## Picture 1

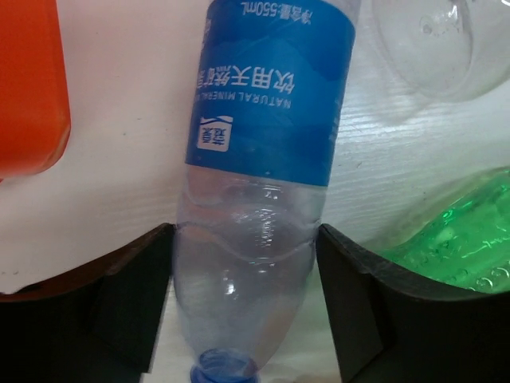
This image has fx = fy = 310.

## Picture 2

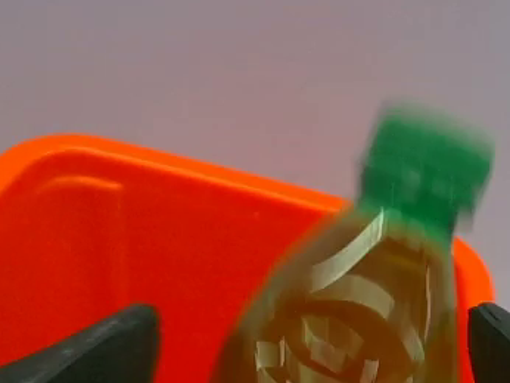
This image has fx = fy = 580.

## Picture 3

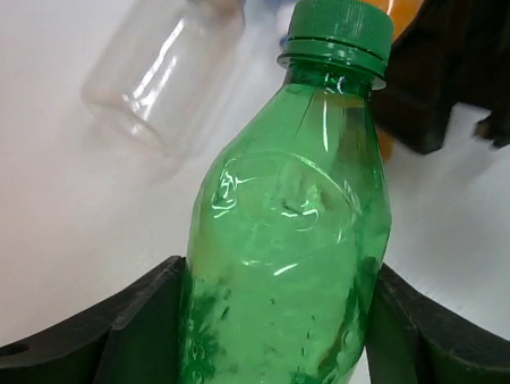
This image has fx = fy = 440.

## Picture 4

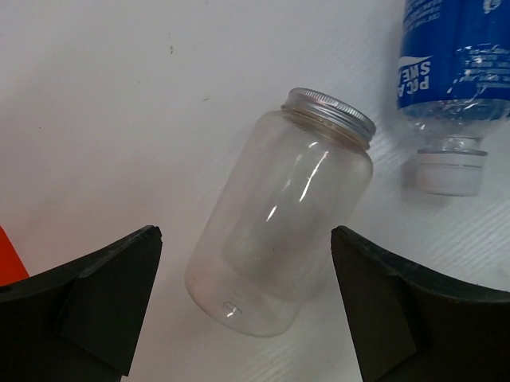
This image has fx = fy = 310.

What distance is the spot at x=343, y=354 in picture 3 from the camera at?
About 112 mm.
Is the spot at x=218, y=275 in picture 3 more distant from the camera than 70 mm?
Yes.
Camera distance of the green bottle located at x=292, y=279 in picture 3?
About 105 mm.
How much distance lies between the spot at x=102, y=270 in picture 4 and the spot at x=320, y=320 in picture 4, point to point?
About 158 mm.
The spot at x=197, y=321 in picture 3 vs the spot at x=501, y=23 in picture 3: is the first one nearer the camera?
Yes.
